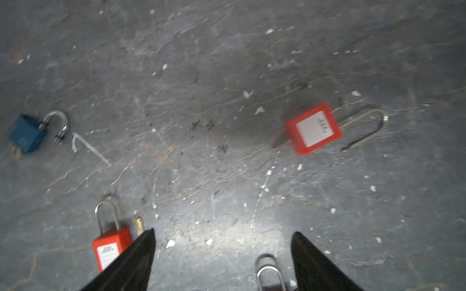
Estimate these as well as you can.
On screen, must the red padlock located at x=112, y=243 move down or up to reach the blue padlock located at x=28, y=131?
Answer: Up
Tell me if the fingertips are on the left or right side of the blue padlock located at x=28, y=131 as seen in the image.
Answer: Right
Which lateral direction should the end effector move to get clear of the red padlock located at x=112, y=243?
Answer: Right
